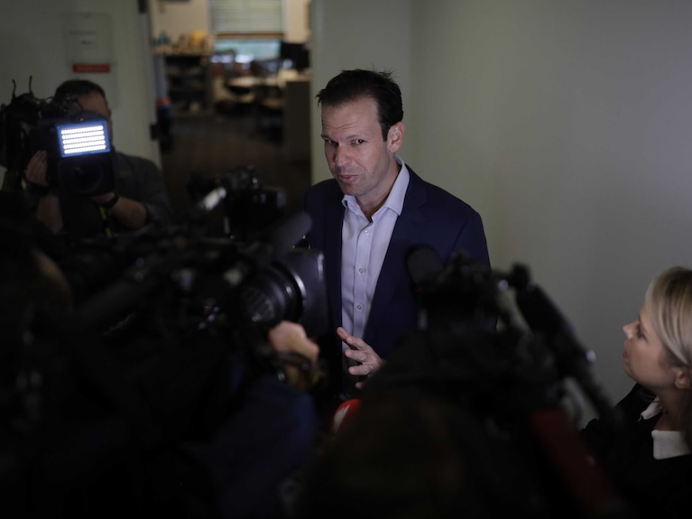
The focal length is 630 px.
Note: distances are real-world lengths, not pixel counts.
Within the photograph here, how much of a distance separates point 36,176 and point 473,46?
6.29ft

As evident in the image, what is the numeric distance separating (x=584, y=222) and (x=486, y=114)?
2.94 ft

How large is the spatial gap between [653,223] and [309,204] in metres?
0.93

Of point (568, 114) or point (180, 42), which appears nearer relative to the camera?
point (568, 114)

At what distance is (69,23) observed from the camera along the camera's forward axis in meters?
3.35

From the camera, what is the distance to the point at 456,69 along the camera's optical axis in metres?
3.08

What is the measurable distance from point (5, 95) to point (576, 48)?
9.17 ft

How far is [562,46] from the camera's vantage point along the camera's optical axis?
2109 mm

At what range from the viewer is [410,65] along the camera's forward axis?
3.76 m

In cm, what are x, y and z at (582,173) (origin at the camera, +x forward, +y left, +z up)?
(201, -76, 28)

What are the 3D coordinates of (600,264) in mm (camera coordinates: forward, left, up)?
(1935, -789, -14)

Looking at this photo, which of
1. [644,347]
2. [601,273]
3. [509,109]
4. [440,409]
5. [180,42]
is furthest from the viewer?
[180,42]

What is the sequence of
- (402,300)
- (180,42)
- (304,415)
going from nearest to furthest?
(304,415) < (402,300) < (180,42)

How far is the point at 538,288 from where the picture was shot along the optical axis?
0.70 metres

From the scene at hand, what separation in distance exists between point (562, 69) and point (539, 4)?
12.6 inches

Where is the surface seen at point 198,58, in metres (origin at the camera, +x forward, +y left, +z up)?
(10.96, 2.56, 3.49)

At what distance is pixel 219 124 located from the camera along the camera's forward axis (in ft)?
33.7

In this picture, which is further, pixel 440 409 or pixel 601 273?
pixel 601 273

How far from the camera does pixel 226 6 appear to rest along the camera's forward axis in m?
11.9

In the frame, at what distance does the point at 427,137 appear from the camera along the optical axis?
355cm

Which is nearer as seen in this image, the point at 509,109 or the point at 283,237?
the point at 283,237

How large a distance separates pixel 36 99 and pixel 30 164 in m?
0.29

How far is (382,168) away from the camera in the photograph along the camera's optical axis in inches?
62.3
